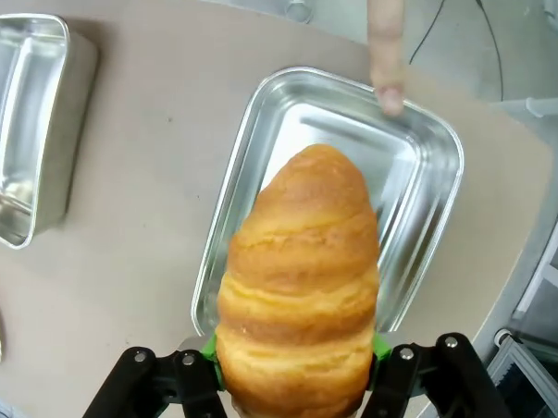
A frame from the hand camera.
For the bread at x=300, y=287 versus the spot at x=487, y=248, the deeper object is the spot at x=487, y=248.
In terms of distance to the camera, between the spot at x=289, y=33 and the spot at x=102, y=299 the larger belongs to the spot at x=102, y=299.
The z-distance from the camera to the spot at x=461, y=310 is 246 millimeters.
The spot at x=477, y=20 lies at roughly 938 millimeters from the camera.
Between the spot at x=36, y=119 and the spot at x=366, y=282, the greater distance from the camera belongs to the spot at x=36, y=119.
In the real scene, the bread at x=300, y=287 and the spot at x=366, y=282 are separated by 22 millimeters, point to point.
